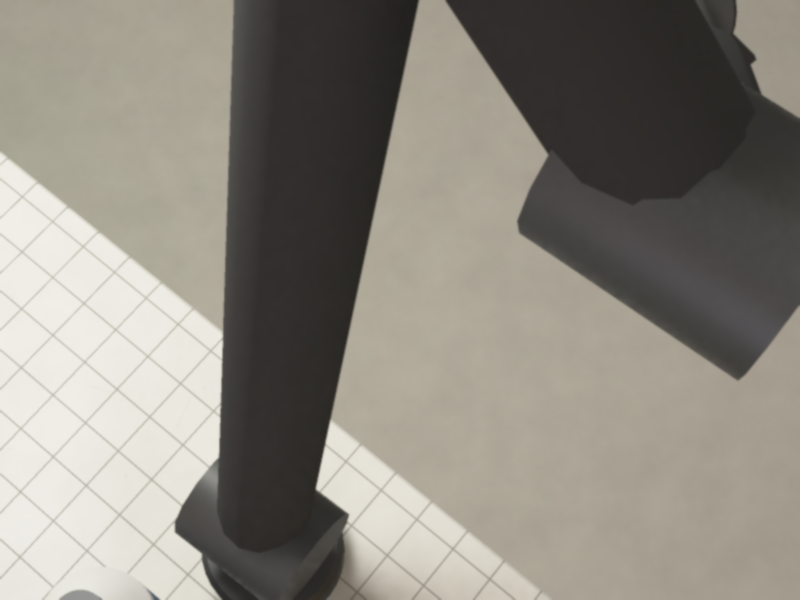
[request] what depth is the surface at (596, 398) at
In centimetres, please. Use a full sentence.
[reply] The camera depth at the surface at (596, 398) is 159 cm.
[request] Guess how far the surface at (379, 214) is from the lens. In centimetres, please. Use a full sentence.
[reply] Relative to the camera, the surface at (379, 214) sits at a depth of 168 cm.
[request] Estimate how far from the lens the surface at (258, 364) is. In centimetres, please. Use a full sentence.
[reply] The z-distance from the camera to the surface at (258, 364) is 53 cm.
